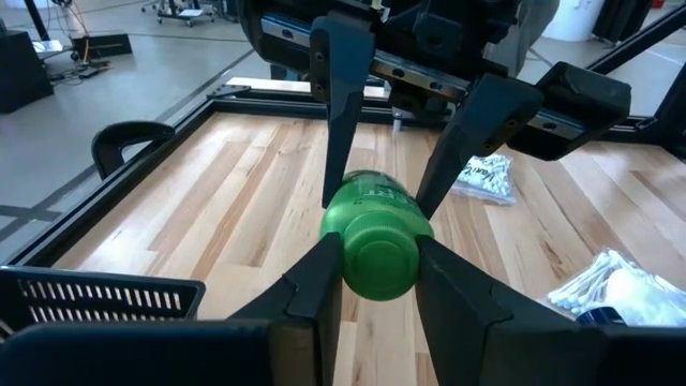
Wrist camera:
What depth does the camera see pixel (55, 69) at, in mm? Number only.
3169
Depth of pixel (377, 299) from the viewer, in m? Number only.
0.098
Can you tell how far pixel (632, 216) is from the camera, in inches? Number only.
15.5
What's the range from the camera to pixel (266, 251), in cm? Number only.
33.4
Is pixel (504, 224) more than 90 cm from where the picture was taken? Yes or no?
No.
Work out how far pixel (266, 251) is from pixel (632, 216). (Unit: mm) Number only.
410
